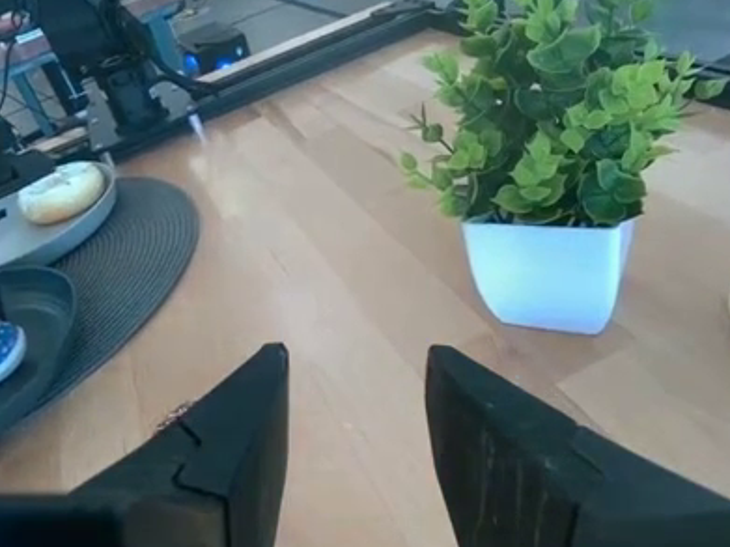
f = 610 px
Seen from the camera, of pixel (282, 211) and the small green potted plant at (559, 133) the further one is pixel (282, 211).
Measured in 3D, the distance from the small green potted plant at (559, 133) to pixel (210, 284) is 25.5 centimeters.
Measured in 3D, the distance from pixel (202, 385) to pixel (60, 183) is 31.9 centimeters.
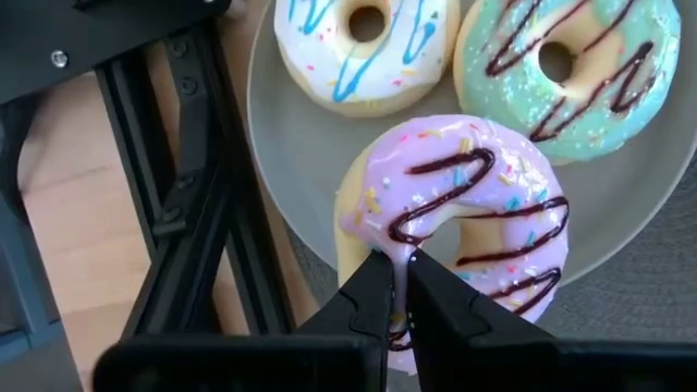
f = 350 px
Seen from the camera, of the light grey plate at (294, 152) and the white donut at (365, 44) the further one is the light grey plate.
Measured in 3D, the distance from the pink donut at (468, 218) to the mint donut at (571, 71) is 9.0 centimeters.
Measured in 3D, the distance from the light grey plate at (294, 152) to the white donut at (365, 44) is 6.3 centimeters.
